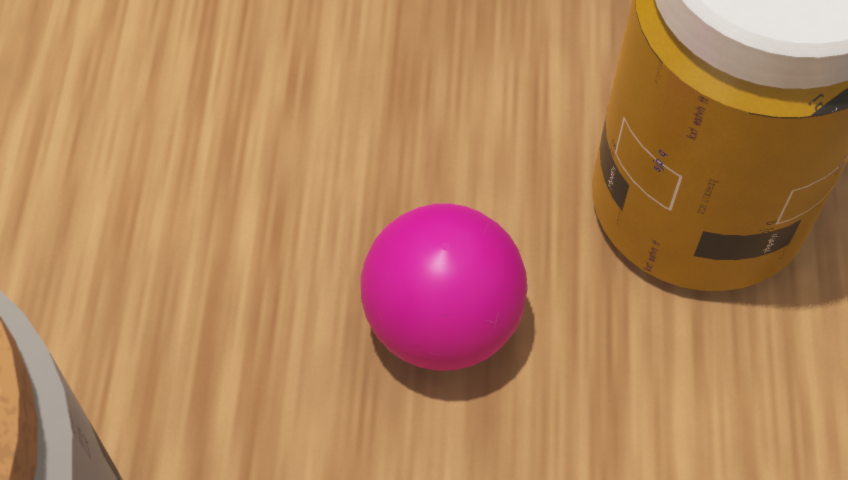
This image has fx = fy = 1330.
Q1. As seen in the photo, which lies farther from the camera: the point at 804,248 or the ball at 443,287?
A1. The point at 804,248, it's more distant.

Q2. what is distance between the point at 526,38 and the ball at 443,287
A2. Around 117 mm, point to point.

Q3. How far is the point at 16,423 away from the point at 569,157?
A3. That's roughly 229 mm.

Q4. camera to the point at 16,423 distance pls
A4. The point at 16,423 sits about 187 mm away.

